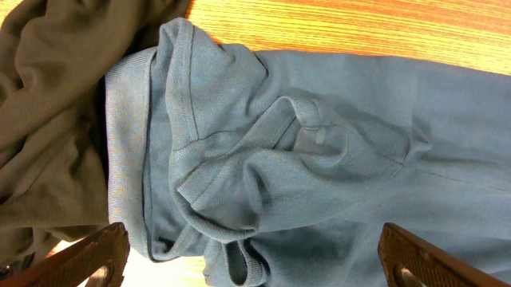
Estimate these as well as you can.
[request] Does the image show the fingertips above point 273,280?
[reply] yep
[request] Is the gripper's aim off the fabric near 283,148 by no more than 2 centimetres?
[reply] nope
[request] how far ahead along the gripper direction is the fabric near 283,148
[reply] 14.4 centimetres
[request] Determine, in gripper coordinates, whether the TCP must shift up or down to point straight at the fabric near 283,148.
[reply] down
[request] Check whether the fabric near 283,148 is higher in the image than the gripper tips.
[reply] yep
